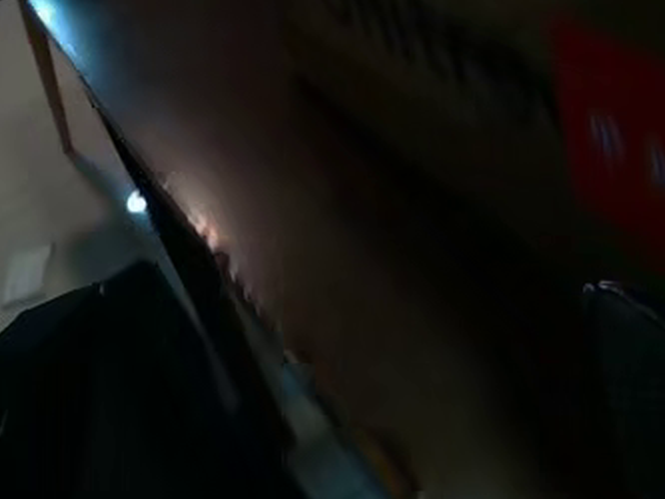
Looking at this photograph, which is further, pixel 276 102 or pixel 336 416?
pixel 276 102

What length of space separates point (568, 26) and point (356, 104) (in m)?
0.19

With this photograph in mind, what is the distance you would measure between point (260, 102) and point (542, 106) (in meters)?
0.26

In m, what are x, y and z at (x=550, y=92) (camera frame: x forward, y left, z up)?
(0.221, -0.059, 0.043)

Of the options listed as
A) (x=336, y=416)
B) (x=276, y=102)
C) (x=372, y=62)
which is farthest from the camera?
(x=276, y=102)

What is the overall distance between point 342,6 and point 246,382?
2.339ft

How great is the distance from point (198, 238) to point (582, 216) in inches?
7.53

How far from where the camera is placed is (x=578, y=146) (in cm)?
22.3

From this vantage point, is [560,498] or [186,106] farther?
[186,106]

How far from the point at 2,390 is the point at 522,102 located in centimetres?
19.0

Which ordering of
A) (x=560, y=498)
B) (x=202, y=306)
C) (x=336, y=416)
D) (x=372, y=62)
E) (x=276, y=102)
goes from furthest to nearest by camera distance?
(x=202, y=306) → (x=276, y=102) → (x=372, y=62) → (x=336, y=416) → (x=560, y=498)

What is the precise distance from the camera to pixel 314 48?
15.60 inches

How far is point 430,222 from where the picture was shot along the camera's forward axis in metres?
0.34

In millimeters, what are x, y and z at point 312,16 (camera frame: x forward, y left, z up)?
(374, 9, 110)

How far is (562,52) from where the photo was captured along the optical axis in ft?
0.68

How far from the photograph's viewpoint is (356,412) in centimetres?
26.8

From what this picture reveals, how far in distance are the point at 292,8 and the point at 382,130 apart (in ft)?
0.27

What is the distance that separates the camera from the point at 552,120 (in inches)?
8.94

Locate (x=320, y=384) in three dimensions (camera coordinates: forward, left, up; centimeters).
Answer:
(28.2, 0.4, -4.6)

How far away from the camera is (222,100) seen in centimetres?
47.6

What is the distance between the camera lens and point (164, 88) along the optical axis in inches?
20.03

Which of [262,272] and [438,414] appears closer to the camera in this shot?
[438,414]

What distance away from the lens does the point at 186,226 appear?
38.8 cm
